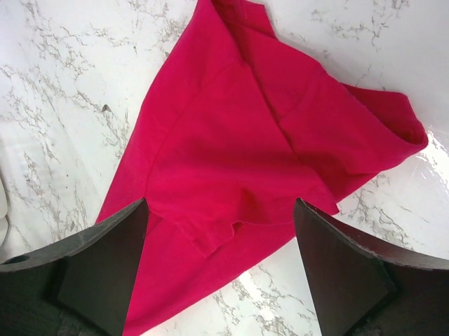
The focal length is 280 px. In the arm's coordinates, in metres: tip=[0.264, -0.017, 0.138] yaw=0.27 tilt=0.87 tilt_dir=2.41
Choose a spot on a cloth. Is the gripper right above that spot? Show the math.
Cloth: pixel (247, 129)
Going straight down, the gripper lands at: (284, 176)
Offset right in the image ≈ -0.042 m
Offset up in the image ≈ 0.039 m
Image right, in the arm's axes = (cos(yaw), sin(yaw)) = (cos(0.27), sin(0.27)) = (0.964, 0.267)
Image up, in the arm's axes = (-sin(yaw), cos(yaw)) = (-0.267, 0.964)
Move = offset right × image right + offset up × image up = -0.042 × (0.964, 0.267) + 0.039 × (-0.267, 0.964) = (-0.051, 0.026) m
Goal = tip + move = (0.264, -0.017) + (-0.051, 0.026) = (0.213, 0.009) m
Distance to move = √((-0.051)² + 0.026²) = 0.057 m
Lined up (within 0.02 m)? 0.057 ≥ 0.02, so no
